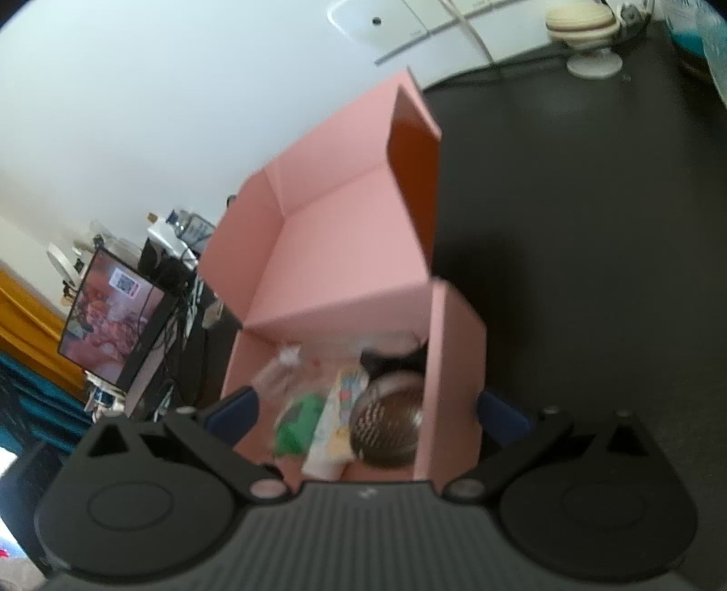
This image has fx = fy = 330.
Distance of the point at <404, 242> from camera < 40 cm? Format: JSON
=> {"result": true}
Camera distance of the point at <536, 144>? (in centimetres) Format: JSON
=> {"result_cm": 21}
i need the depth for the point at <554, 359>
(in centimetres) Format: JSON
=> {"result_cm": 15}
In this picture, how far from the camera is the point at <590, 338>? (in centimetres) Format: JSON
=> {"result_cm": 14}
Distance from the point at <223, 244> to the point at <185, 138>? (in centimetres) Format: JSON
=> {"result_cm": 42}
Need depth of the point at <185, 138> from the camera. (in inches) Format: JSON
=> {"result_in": 19}
